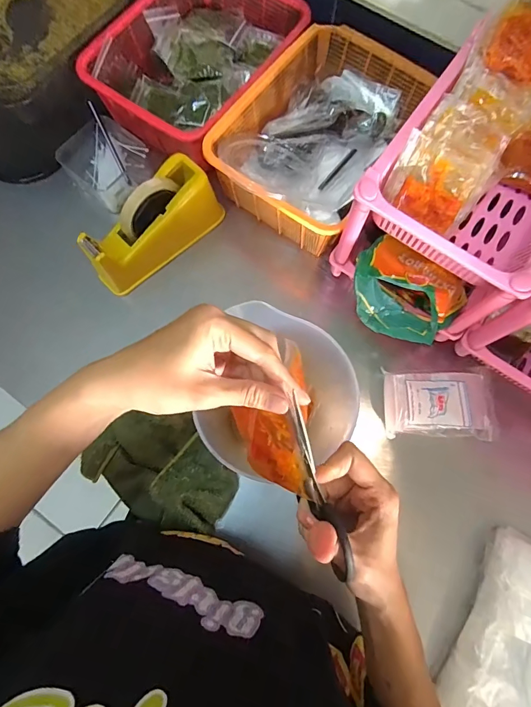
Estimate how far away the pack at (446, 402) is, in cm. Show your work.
Edges: (383, 404), (493, 407)
Physical span: about 14.4 cm
Span in the image = sqrt((493 - 383)^2 + (407 - 404)^2) = 110 px
Focal length: about 390 px
Distance from the camera = focal length * physical span / span in the image = 390 * 14.4 / 110 = 51.1 cm
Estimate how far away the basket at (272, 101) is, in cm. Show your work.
Edges: (364, 35), (251, 215)
Physical span: about 31.0 cm
Span in the image = sqrt((364 - 251)^2 + (215 - 35)^2) = 213 px
Distance from the camera = focal length * physical span / span in the image = 390 * 31.0 / 213 = 56.8 cm
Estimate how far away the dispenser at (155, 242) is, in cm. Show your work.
Edges: (94, 268), (209, 179)
Physical span: about 19.9 cm
Span in the image = sqrt((209 - 94)^2 + (268 - 179)^2) = 145 px
Distance from the camera = focal length * physical span / span in the image = 390 * 19.9 / 145 = 53.5 cm
